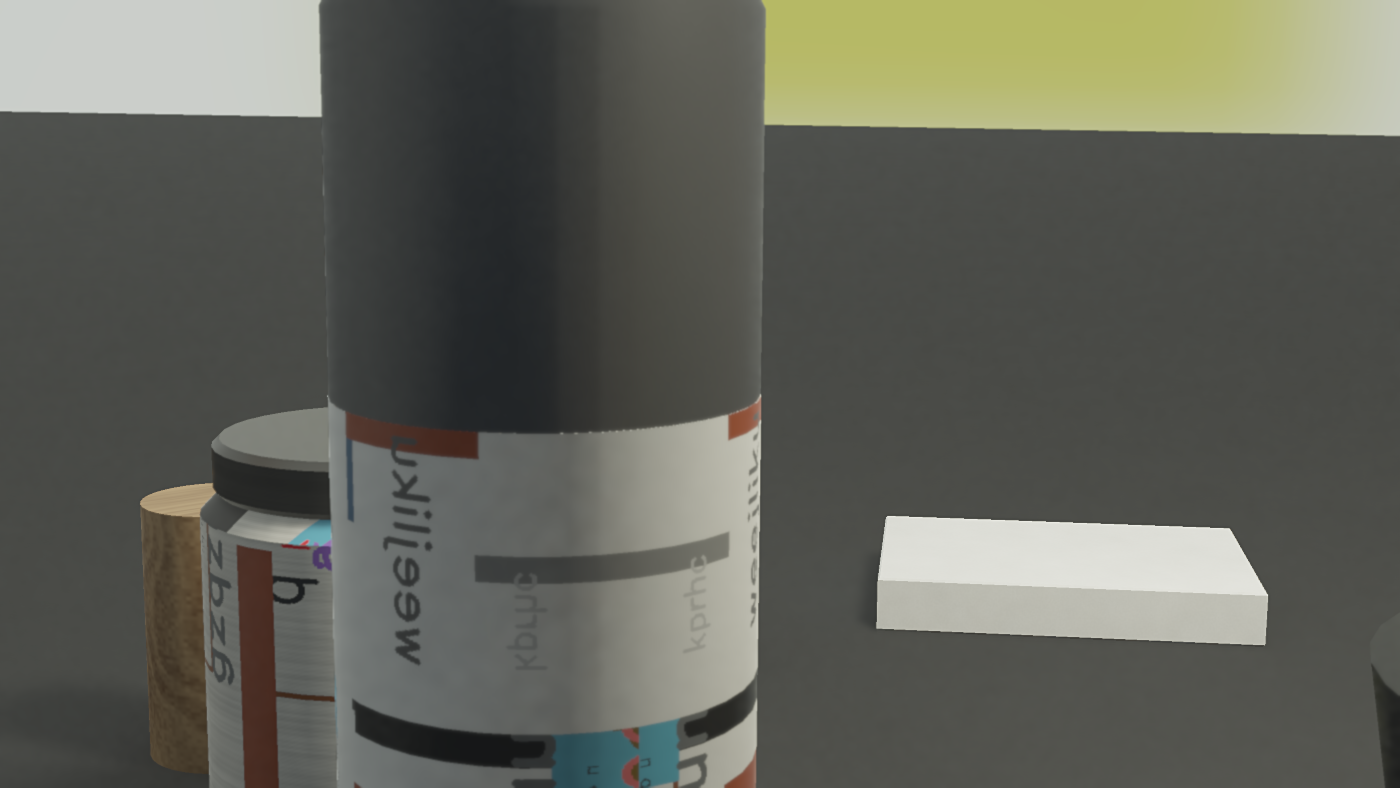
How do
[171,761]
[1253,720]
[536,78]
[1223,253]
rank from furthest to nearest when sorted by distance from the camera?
[1223,253]
[1253,720]
[171,761]
[536,78]

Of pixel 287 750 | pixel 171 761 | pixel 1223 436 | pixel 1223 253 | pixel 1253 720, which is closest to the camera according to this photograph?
pixel 287 750

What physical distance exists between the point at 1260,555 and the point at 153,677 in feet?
1.644

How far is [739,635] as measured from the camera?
40.2 centimetres

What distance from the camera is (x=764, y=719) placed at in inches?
26.69

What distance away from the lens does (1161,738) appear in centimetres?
66.3

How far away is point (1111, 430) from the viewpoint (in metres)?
1.180

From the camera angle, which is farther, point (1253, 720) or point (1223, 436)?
point (1223, 436)

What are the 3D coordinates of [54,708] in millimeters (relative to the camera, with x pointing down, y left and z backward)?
(107, 219, -683)

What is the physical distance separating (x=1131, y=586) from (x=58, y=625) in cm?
41.4

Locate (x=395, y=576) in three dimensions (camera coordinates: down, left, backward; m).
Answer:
(0.035, 0.058, -0.382)

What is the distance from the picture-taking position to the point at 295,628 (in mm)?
502

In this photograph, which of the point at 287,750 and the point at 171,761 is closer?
the point at 287,750

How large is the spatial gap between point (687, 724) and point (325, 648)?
0.143 metres

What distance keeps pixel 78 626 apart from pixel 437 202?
0.472 metres

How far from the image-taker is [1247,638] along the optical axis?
76.3 centimetres

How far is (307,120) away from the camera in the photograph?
5.137 m

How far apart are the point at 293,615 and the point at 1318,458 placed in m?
0.750

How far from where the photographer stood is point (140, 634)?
0.767 metres

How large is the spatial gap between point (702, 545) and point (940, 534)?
0.470 meters

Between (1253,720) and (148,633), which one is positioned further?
(1253,720)

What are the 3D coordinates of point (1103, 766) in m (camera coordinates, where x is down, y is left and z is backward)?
(0.118, -0.128, -0.637)

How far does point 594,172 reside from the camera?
0.362 metres
